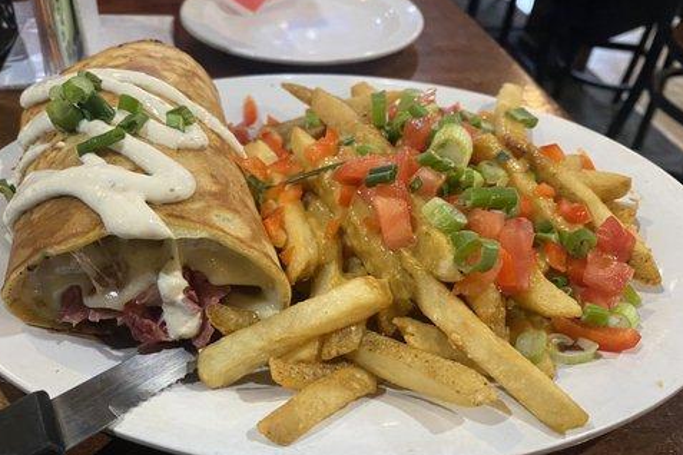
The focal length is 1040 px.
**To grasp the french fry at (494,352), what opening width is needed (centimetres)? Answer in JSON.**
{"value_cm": 1.2}

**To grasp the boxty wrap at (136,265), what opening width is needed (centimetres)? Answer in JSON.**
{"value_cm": 9.6}

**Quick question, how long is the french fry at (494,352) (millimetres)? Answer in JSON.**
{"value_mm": 84}

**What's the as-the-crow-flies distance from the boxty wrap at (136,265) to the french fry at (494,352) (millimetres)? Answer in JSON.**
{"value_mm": 131}

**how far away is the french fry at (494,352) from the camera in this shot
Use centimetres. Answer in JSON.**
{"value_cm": 36.0}

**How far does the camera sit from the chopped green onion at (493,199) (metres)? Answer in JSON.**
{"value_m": 0.402}

